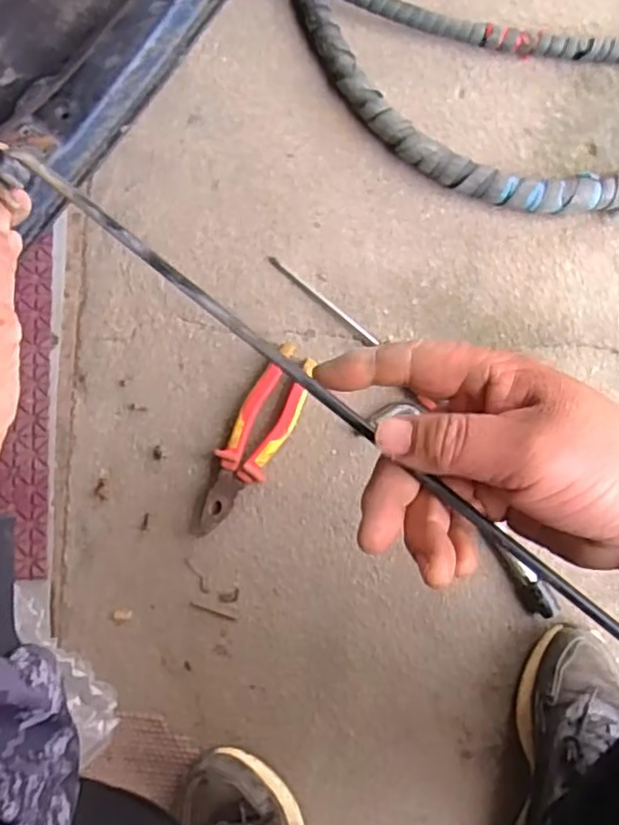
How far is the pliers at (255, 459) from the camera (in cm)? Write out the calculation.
Edge pixels: (291, 381), (198, 536)
Actual span across the view ~ 18.6 cm
Span in pixels = sqrt((291 - 198)**2 + (536 - 381)**2) = 181 px
Focal length ~ 690 px
Distance from the camera = focal length * actual span / span in pixels = 690 * 18.6 / 181 = 70.9 cm
